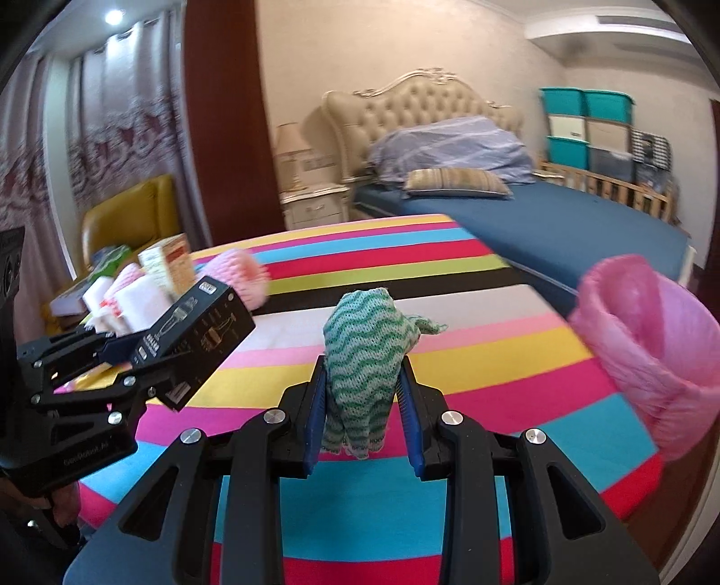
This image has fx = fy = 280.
What is the depth value of the spot at <514, 104>? Roughly is fine. -> 214 cm
What is the distance between the camera and the spot at <346, 411>? Roughly is fine. -> 10 cm
What's the length of the vector from the spot at <301, 353> to the spot at <514, 104>? Roughly is fine. -> 331 cm
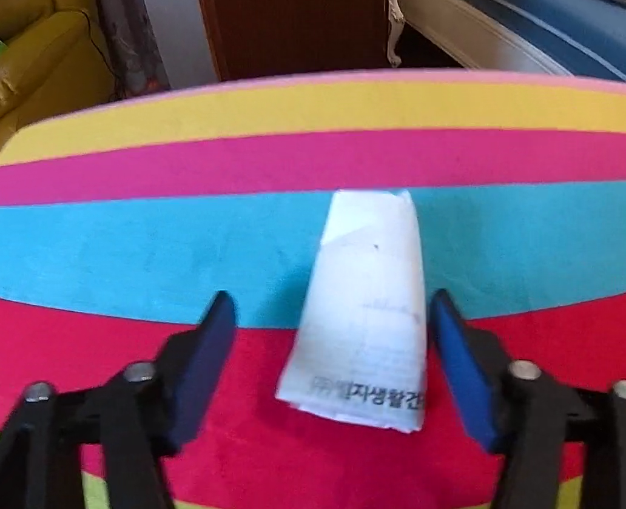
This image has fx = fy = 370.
What is the depth value of the spot at <614, 109>? Roughly is fine. -> 19 cm
What is the distance between the camera and the spot at <437, 202>? Roughly is fine. -> 16 cm
What's the length of the vector from the spot at <570, 164> to the spot at <463, 45>? Roughly is fine. -> 115 cm
